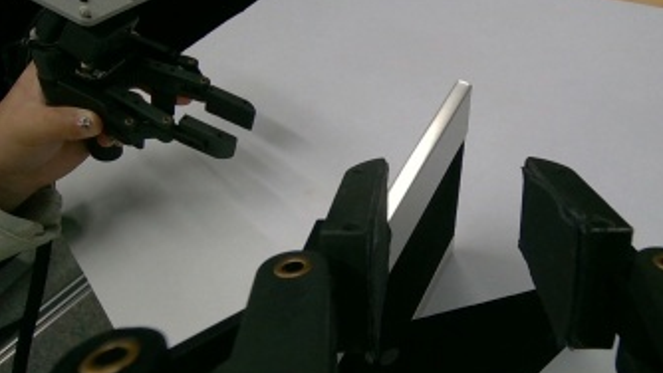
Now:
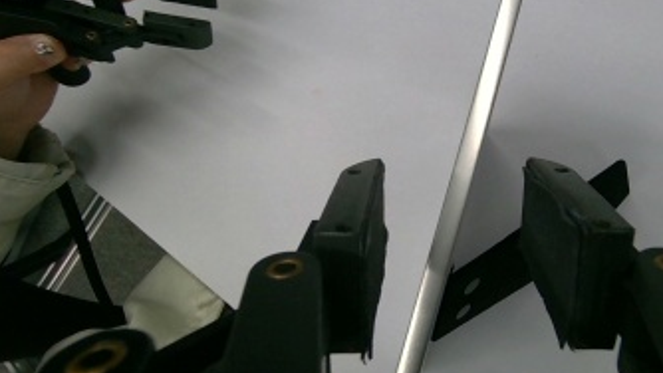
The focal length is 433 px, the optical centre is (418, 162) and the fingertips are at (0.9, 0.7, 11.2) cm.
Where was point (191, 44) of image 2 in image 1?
[212, 152]
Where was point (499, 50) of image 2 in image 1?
[446, 114]
